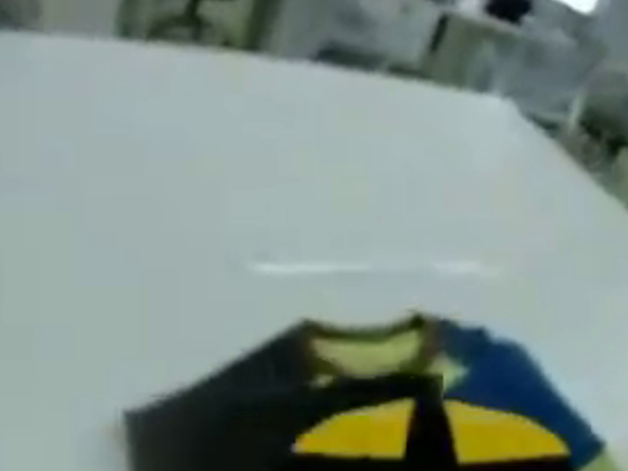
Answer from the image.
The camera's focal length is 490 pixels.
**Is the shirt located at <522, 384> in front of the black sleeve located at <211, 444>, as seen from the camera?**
no

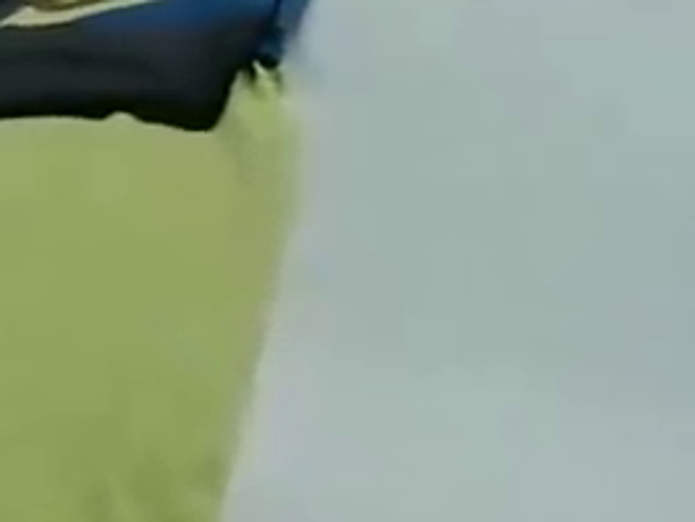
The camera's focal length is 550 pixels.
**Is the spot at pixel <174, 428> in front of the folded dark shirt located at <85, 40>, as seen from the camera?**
yes

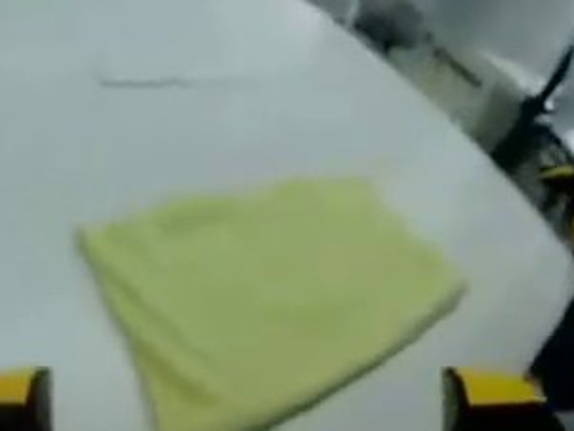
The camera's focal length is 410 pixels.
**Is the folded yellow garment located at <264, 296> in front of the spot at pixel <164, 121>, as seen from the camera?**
yes

